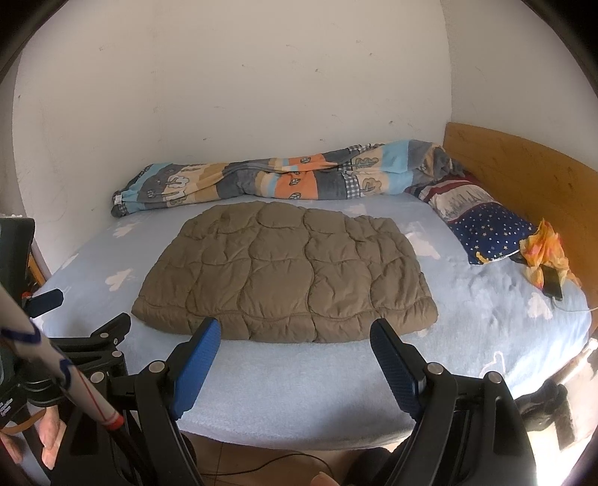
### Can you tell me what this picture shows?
Two black gripper arms with blue pads reach toward a brown quilted item lying on a bed with a light blue sheet, with patterned bedding along the wall and a pillow by the wooden headboard.

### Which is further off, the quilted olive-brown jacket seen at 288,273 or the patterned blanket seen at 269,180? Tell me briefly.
Farther: the patterned blanket

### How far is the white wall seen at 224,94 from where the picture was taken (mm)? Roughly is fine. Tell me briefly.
Somewhere near 1091mm.

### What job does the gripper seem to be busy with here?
Folding a quilted item on a bed

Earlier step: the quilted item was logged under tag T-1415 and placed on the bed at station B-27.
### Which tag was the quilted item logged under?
T-1415

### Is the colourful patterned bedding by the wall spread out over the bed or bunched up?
Bunched up along the wall

